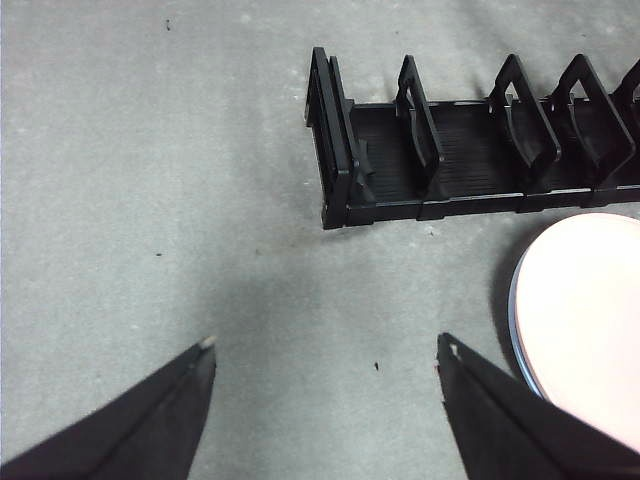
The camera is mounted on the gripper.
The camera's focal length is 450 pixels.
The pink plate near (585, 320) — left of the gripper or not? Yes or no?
No.
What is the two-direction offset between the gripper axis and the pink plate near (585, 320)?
The gripper should go 20 centimetres to the right and 11 centimetres down.
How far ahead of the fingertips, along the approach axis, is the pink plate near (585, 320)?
Estimated 21 centimetres.
